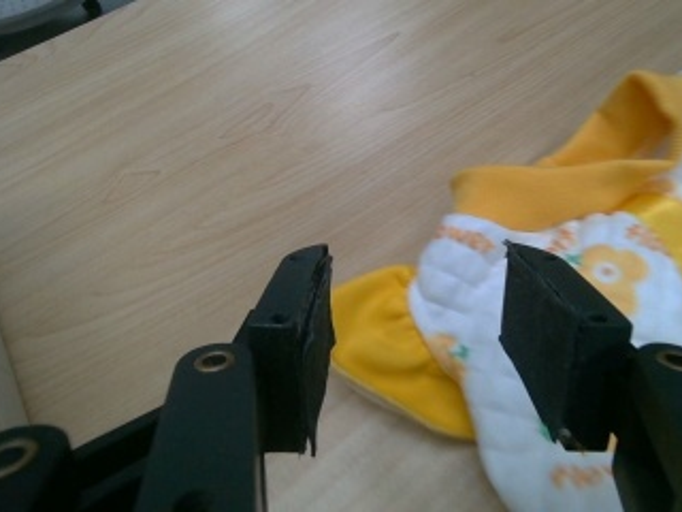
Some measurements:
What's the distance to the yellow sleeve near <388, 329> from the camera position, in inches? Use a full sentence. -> The distance from the camera to the yellow sleeve near <388, 329> is 6.4 inches.
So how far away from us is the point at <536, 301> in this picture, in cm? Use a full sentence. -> The point at <536, 301> sits 8.5 centimetres from the camera.
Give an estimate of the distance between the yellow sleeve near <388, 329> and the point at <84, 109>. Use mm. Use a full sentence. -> The segment joining the yellow sleeve near <388, 329> and the point at <84, 109> has a length of 247 millimetres.
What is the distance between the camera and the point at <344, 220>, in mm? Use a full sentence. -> The distance from the camera to the point at <344, 220> is 215 millimetres.
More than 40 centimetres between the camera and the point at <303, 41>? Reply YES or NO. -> NO.
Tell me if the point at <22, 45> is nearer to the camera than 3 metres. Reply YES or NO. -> YES.
